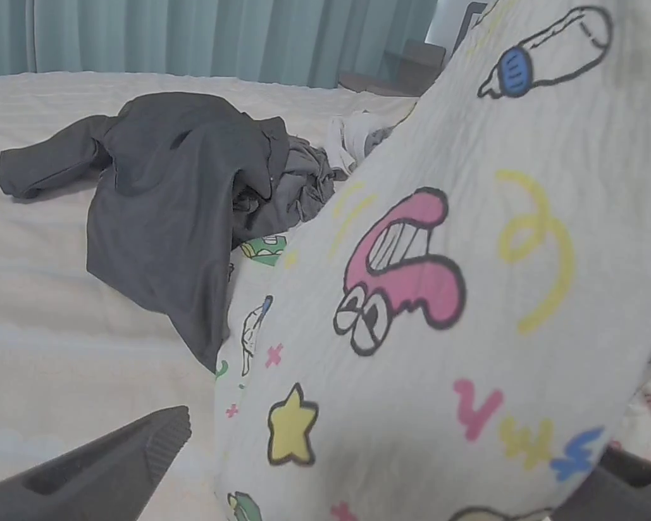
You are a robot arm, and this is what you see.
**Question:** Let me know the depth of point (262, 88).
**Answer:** About 36 in.

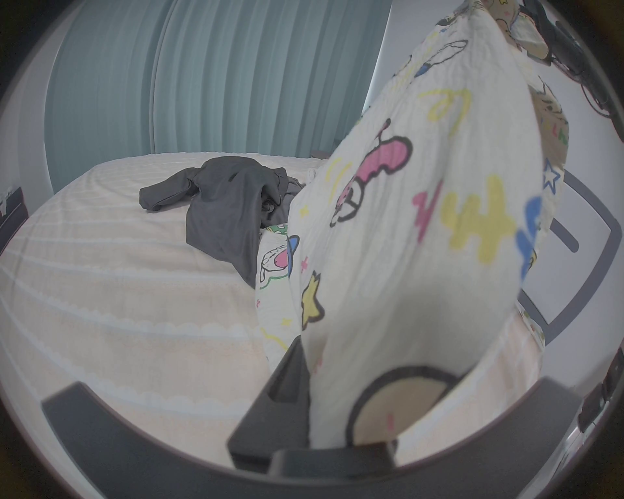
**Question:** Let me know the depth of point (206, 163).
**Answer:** About 14 in.

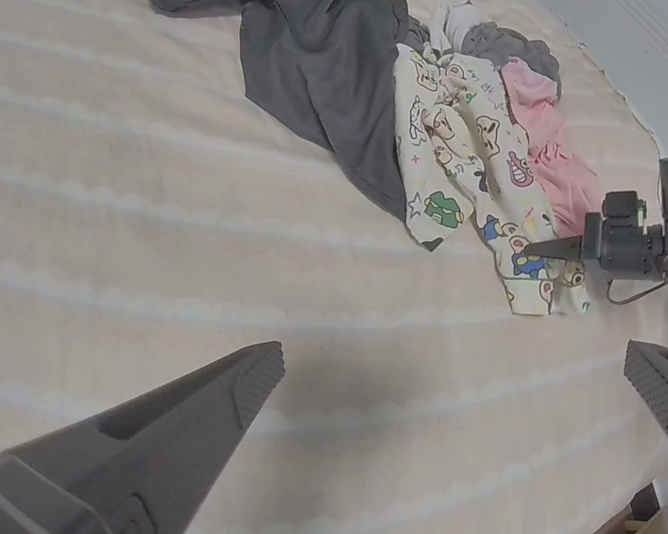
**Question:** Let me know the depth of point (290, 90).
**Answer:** About 14 in.

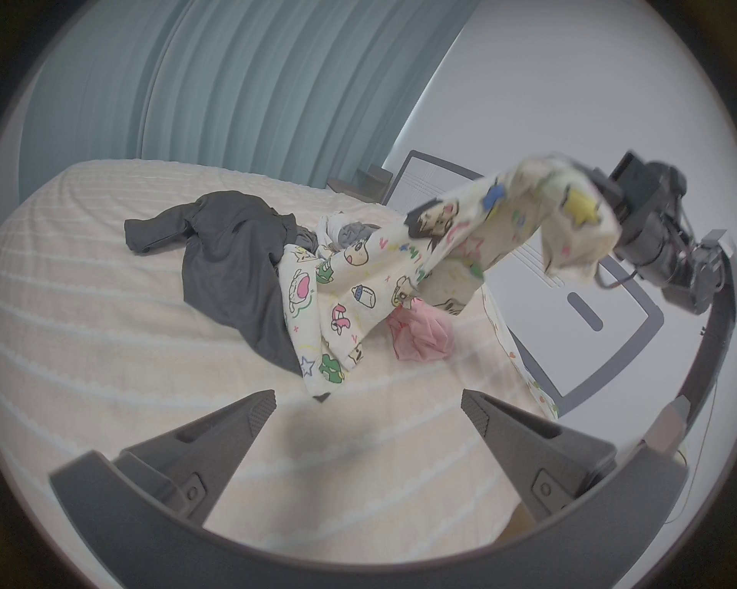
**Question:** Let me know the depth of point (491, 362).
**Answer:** About 18 in.

